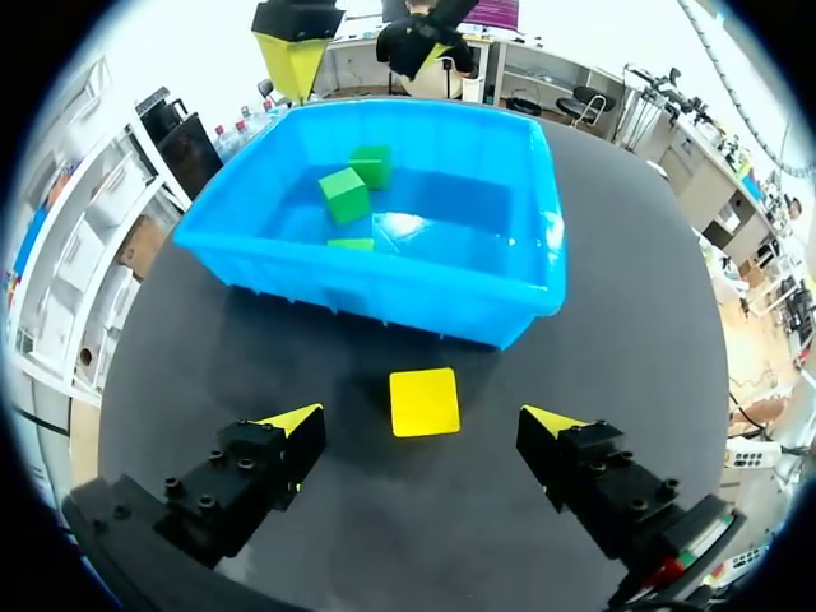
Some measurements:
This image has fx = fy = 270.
Input: Ignore everything else; how wide is the yellow cube at (425, 402)?
Output: Close to 3.1 centimeters.
Input: depth of the yellow cube at (425, 402)
Output: Maybe 11.7 centimeters.
